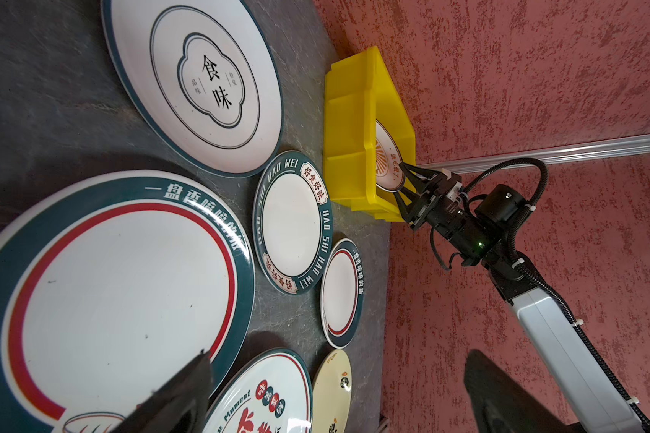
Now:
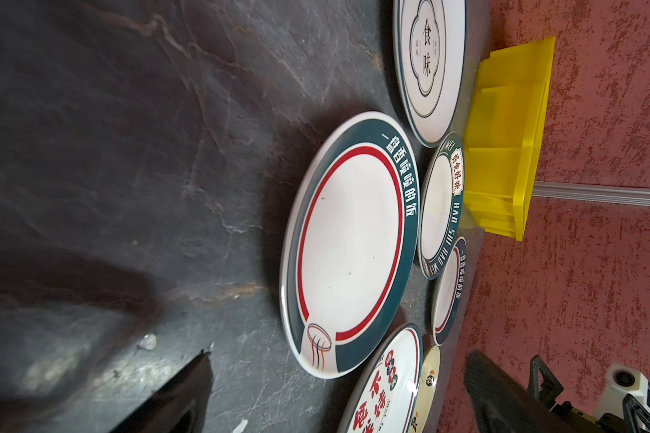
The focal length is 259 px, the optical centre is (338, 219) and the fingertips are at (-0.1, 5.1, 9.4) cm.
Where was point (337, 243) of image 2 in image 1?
[108, 314]
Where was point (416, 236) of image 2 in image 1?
[256, 264]
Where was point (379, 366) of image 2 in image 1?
[245, 404]
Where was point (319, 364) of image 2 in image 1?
out of view
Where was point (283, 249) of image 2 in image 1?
out of view
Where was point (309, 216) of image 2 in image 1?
[23, 308]
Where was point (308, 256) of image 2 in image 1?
[42, 348]
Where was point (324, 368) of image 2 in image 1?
out of view
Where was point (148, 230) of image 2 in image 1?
out of view
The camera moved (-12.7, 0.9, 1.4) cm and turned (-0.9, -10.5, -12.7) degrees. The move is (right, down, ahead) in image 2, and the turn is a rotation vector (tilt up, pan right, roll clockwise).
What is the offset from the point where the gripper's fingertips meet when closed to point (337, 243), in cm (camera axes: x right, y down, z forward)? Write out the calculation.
Same point in image 1: (108, 314)
Lens distortion: small
Corrected for the turn = (108, 314) rotated by (0.9, 10.5, 12.7) degrees = (170, 256)
Shift in x = 170 - 337 = -167 px
Pixels from centre = 170 - 338 = -168 px
Depth = (focal length * move right - pixels from centre * move ahead) / shift = (259 * (-12.7) - (-168) * 1.4) / (-167) = (-3289.3 - (-235.2)) / (-167) = -3054.1 / (-167) = 18.3 cm
Right of the camera = (x - centre x) * depth / focal length = (337 - 338) * 18.3 / 259 = -0.1 cm
Down from the camera = (y - centre y) * depth / focal length = (243 - 219) * 18.3 / 259 = 1.7 cm
From the fingertips = (right, down, depth) - fingertips = (-0.1, 1.7, 18.3) - (-0.1, 5.1, 9.4) = (0.0, -3.4, 8.9) cm
Would closing now pinch that exact spot? no
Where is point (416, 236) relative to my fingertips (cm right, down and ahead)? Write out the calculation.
Same point in image 1: (256, 264)
Lens distortion: small
Corrected for the turn = (256, 264) rotated by (0.9, 10.5, 12.7) degrees = (299, 245)
Shift in x = 299 - 416 = -117 px
Pixels from centre = 299 - 338 = -39 px
Depth = (focal length * move right - pixels from centre * move ahead) / shift = (259 * (-12.7) - (-39) * 1.4) / (-117) = (-3289.3 - (-54.6)) / (-117) = -3234.7 / (-117) = 27.6 cm
Right of the camera = (x - centre x) * depth / focal length = (416 - 338) * 27.6 / 259 = 8.3 cm
Down from the camera = (y - centre y) * depth / focal length = (236 - 219) * 27.6 / 259 = 1.8 cm
From the fingertips = (right, down, depth) - fingertips = (8.3, 1.8, 27.6) - (-0.1, 5.1, 9.4) = (8.4, -3.3, 18.2) cm
Would closing now pinch that exact spot? no
